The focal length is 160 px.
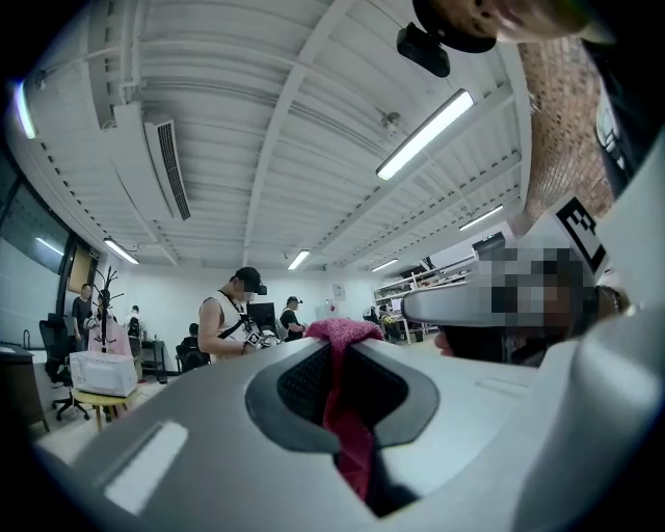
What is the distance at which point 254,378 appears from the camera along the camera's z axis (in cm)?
5.2

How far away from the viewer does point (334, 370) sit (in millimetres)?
92

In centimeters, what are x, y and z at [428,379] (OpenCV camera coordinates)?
(3.8, 5.0, 4.8)

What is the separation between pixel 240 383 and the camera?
47 mm

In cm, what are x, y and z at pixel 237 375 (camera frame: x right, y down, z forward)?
(-4.3, 5.2, 5.2)

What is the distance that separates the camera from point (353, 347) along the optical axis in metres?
0.084

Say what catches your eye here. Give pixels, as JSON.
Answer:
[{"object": "pink fabric", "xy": [348, 437]}]

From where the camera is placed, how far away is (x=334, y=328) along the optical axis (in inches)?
3.87

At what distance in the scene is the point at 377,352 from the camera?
0.075 m

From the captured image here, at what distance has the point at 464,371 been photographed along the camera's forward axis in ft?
0.150

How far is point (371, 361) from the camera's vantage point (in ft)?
0.232
